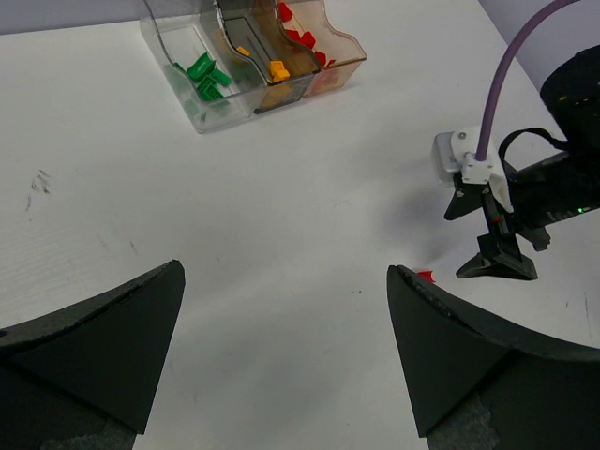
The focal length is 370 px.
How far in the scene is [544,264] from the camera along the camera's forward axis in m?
0.580

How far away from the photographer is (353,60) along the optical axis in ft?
1.546

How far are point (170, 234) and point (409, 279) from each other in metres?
0.311

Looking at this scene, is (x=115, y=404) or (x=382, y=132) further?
(x=382, y=132)

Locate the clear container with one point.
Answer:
[178, 37]

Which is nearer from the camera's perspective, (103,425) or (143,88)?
(103,425)

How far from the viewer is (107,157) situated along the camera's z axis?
0.385 metres

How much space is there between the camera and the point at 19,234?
0.334 m

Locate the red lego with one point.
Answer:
(426, 277)

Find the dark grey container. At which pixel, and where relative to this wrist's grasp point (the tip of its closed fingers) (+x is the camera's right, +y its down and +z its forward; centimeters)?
[280, 99], offset (-1.7, -17.9, 31.5)

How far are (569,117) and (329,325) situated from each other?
29.4 centimetres

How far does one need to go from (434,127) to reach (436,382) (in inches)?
21.92

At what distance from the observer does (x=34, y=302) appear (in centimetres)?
32.3

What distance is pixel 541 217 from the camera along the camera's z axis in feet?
1.055

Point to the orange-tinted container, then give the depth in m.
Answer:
(342,70), 0.480 m

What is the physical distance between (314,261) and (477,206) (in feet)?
0.658

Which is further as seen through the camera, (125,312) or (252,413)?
(252,413)

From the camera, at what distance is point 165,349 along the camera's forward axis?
13.2 cm

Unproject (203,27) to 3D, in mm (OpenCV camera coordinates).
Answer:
(-122, -258, 470)

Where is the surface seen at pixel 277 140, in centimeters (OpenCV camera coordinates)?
(-2.8, -11.1, 46.9)

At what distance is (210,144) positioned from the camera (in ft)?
1.419
